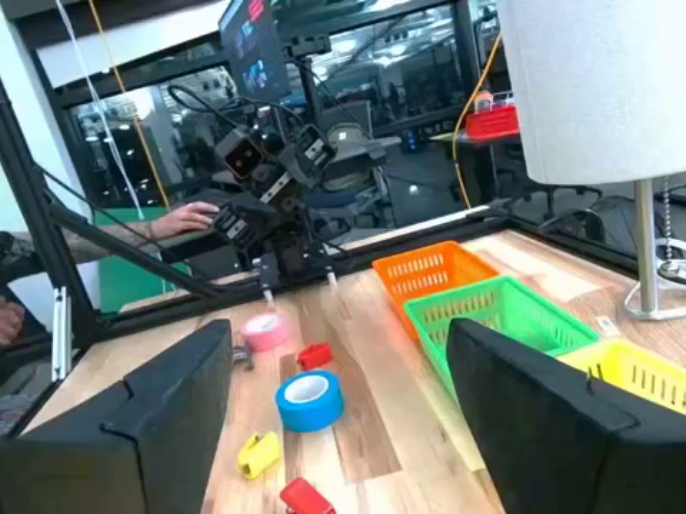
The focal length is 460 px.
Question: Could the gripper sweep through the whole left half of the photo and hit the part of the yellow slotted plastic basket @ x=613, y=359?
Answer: no

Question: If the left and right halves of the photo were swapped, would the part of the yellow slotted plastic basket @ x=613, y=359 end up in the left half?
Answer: yes

